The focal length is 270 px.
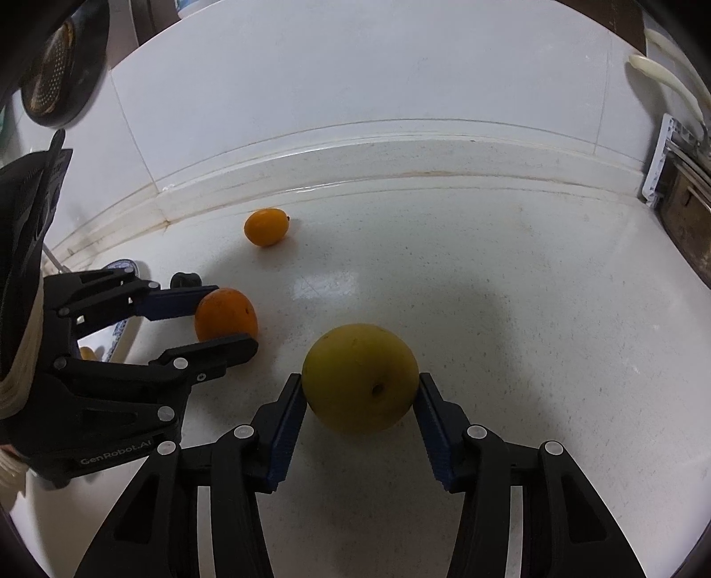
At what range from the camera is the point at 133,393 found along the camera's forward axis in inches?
3.01

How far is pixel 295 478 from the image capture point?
4.33 inches

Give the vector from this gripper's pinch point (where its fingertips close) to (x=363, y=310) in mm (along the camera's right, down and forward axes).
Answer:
(1, -34, 38)

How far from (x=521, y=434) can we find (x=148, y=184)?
1.483ft

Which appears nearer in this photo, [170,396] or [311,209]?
[170,396]

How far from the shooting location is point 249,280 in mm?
197

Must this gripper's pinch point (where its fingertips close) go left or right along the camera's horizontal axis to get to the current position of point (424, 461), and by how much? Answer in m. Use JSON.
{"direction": "right", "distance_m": 0.029}

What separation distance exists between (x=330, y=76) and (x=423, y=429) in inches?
11.30

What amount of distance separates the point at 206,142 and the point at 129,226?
0.189 metres

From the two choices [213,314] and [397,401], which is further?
[213,314]

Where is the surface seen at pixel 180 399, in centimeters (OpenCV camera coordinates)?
(-7.2, 3.8, 8.8)

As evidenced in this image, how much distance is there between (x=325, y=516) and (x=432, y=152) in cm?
30.7

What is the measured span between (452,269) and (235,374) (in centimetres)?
15.6

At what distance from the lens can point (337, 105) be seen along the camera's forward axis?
21.7 cm

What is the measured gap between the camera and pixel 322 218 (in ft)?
0.772

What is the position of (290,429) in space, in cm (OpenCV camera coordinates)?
(-2.4, 4.4, 8.8)

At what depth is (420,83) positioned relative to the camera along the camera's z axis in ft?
0.642

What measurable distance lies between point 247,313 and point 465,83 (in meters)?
0.285

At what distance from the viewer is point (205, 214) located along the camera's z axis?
0.286 meters

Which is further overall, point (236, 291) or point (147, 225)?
point (147, 225)

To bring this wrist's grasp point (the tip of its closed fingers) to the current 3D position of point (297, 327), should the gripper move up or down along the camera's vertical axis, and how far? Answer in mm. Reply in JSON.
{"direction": "up", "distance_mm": 23}

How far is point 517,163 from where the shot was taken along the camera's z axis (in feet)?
0.791

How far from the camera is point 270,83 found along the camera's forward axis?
0.191 m

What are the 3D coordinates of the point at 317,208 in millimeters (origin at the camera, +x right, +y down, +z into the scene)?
(-40, -93, 248)

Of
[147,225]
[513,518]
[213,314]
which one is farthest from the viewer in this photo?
[147,225]

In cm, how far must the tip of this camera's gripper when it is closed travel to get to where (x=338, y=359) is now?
3.7

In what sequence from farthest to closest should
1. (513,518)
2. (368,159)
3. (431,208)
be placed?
(368,159) → (431,208) → (513,518)
